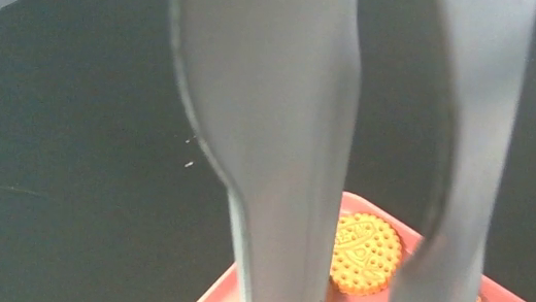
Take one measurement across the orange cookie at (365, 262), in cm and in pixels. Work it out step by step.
Physical size ~ 4.7 cm
Opposite edges: (361, 295), (373, 215)
Size in the image = sqrt((373 - 361)**2 + (295 - 215)**2) = 81 px
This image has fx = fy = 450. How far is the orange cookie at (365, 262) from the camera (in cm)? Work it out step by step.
Distance from the camera = focal length * physical size / size in the image = 450 * 4.7 / 81 = 26.1 cm
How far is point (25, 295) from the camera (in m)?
0.255
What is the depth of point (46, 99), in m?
0.341
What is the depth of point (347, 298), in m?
0.246
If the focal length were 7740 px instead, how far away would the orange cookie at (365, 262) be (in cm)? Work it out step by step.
Distance from the camera = focal length * physical size / size in the image = 7740 * 4.7 / 81 = 449.1 cm
